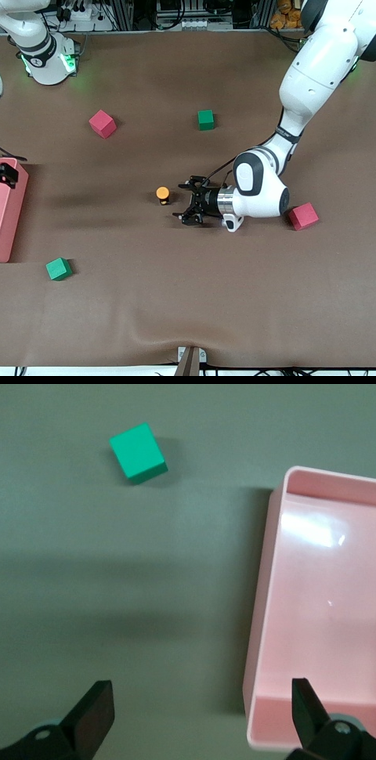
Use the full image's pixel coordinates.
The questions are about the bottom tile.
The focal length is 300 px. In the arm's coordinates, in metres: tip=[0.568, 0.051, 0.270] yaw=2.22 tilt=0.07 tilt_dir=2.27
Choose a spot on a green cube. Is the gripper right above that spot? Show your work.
Green cube: pixel (136, 454)
Spot straight below the gripper: (200, 595)
Error right in the picture ≈ -0.071 m
Error up in the picture ≈ 0.177 m
Picture right, in the arm's axes = (cos(yaw), sin(yaw)) = (cos(2.22), sin(2.22)) = (-0.605, 0.797)
Picture up, in the arm's axes = (-sin(yaw), cos(yaw)) = (-0.797, -0.605)
Move = error right * picture right + error up * picture up = -0.071 * (-0.605, 0.797) + 0.177 * (-0.797, -0.605) = (-0.098, -0.164) m
New position = tip + move = (0.568, 0.051) + (-0.098, -0.164) = (0.470, -0.113) m
Distance to move = sqrt((-0.098)^2 + (-0.164)^2) = 0.191 m
Lined up (within 0.02 m)? 0.191 >= 0.02, so no
